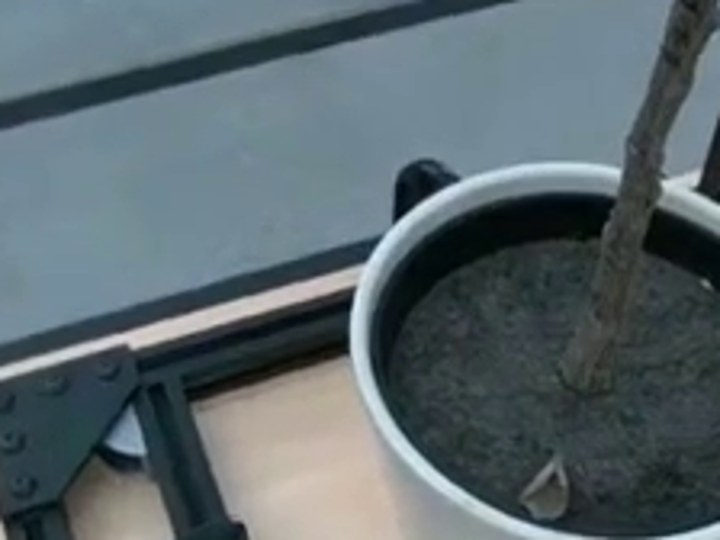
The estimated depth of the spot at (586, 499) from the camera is 26.4 cm.
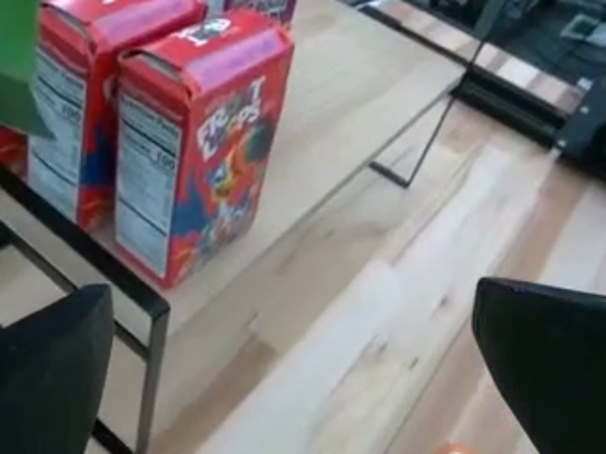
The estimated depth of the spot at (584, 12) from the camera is 265.0 cm.
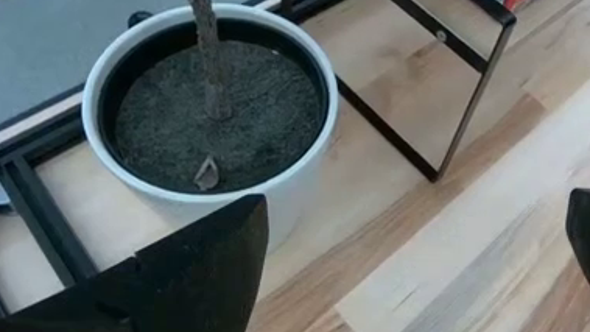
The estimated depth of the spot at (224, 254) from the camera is 8.8 cm.
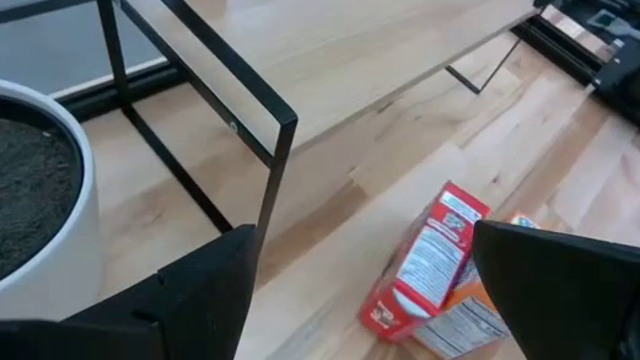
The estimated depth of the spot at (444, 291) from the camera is 28.0 cm.
